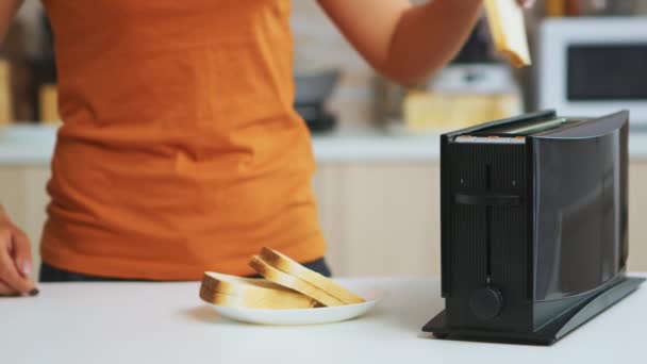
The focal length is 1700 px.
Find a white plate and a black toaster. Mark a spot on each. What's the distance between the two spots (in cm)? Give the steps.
White plate: pixel (305, 312), depth ≈ 195.6 cm
Black toaster: pixel (532, 226), depth ≈ 188.1 cm
Difference across the image ≈ 27.0 cm
Depth difference = 195.6 - 188.1 = 7.5 cm
Distance = sqrt(difference across the image^2 + depth difference^2) = sqrt(27.0^2 + 7.5^2) = 28.0 cm
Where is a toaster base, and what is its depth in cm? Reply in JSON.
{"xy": [546, 330], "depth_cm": 190.1}
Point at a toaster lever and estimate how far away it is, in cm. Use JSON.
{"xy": [487, 199], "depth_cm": 189.9}
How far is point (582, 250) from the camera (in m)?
1.988
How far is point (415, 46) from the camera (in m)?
2.366
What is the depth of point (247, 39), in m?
2.320
